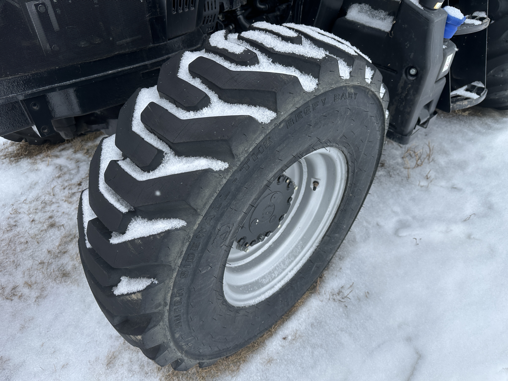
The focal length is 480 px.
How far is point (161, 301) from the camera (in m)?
1.24
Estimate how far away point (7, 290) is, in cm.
202.6
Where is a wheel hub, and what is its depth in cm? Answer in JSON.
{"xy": [288, 235], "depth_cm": 188.5}
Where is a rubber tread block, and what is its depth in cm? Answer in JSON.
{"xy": [197, 131], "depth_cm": 116.3}
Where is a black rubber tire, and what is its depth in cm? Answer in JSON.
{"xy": [222, 199], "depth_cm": 120.1}
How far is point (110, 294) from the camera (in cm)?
124.6
